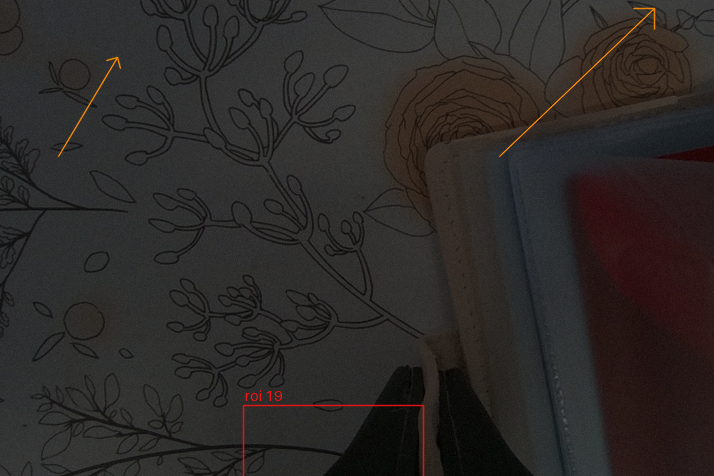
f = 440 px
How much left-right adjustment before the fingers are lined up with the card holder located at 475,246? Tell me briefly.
0.010 metres to the right, more or less.
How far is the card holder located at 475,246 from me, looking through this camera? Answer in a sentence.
The card holder located at 475,246 sits about 0.096 metres away.
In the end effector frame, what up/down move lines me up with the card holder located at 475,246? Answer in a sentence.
Jog 0.028 metres up.
